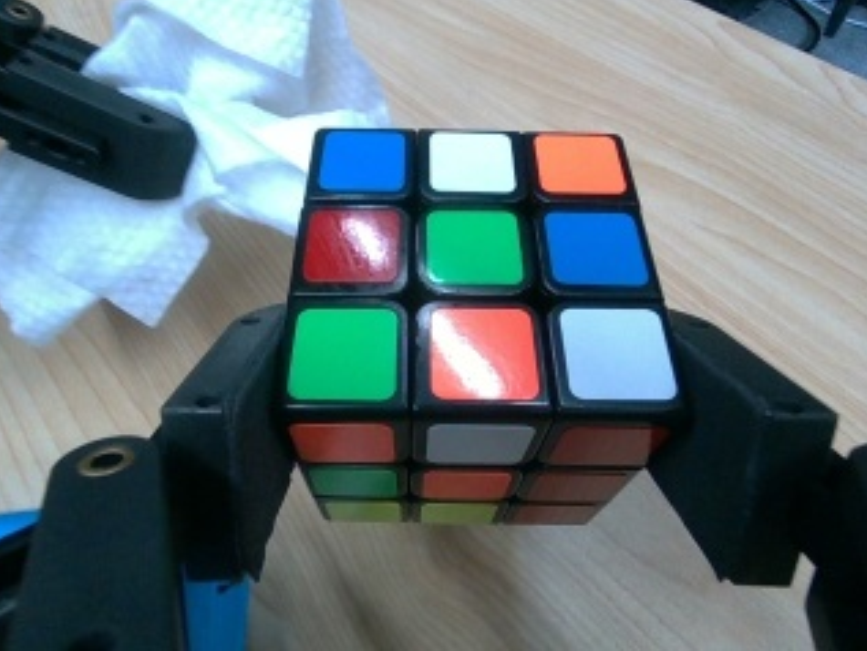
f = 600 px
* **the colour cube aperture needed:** 4.9 cm
